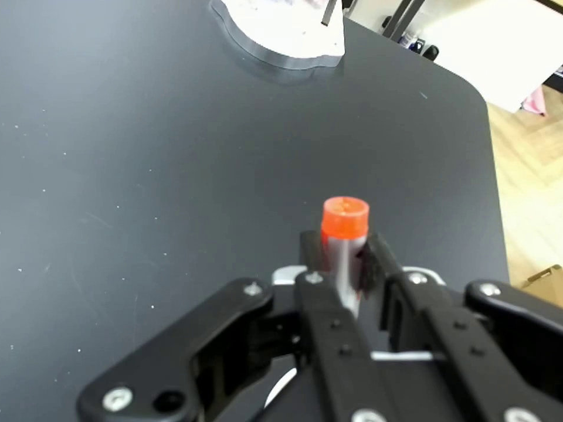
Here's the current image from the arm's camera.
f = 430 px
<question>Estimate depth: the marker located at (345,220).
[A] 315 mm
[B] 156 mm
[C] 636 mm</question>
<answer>[B]</answer>
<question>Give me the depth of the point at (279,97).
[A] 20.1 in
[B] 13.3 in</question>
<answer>[A]</answer>
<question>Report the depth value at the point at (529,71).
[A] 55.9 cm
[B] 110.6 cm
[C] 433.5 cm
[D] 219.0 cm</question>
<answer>[D]</answer>
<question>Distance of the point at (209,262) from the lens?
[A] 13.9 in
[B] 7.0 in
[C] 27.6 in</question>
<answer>[A]</answer>
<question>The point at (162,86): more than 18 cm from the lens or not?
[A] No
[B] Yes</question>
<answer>[B]</answer>
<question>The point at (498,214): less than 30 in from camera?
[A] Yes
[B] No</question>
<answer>[A]</answer>
